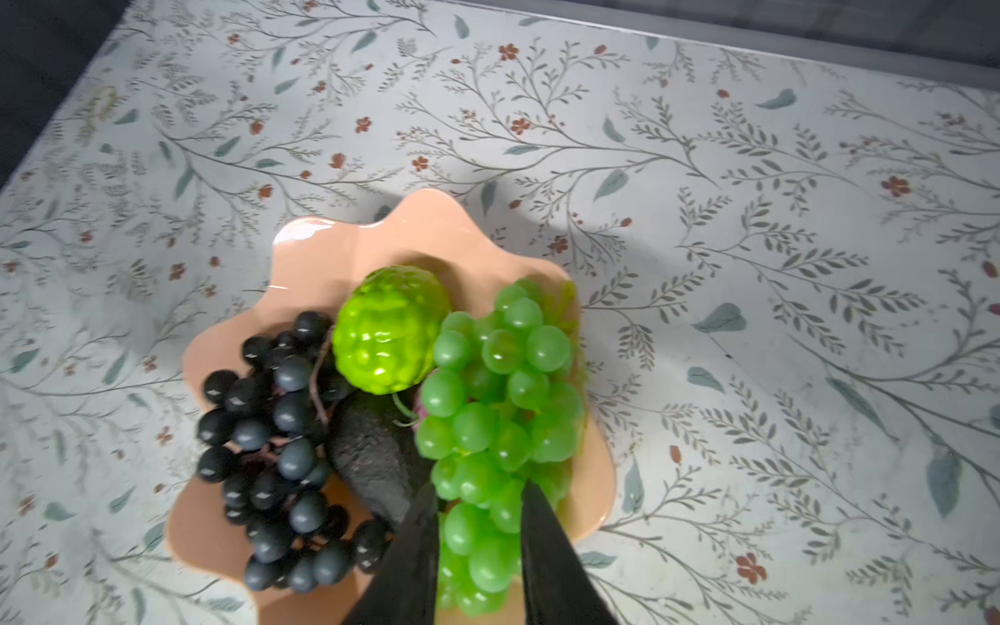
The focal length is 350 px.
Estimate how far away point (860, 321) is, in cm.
21.7
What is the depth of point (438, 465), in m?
0.166
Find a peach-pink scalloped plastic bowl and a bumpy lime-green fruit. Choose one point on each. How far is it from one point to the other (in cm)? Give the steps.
Peach-pink scalloped plastic bowl: at (328, 252), depth ≈ 23.8 cm
Bumpy lime-green fruit: at (390, 317), depth ≈ 18.9 cm
Gap in the image plane ≈ 6.8 cm
Depth gap = 23.8 - 18.9 = 4.9 cm
Total distance = √(gap in the image plane² + depth gap²) = √(6.8² + 4.9²) = 8.4 cm
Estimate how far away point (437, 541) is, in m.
0.088
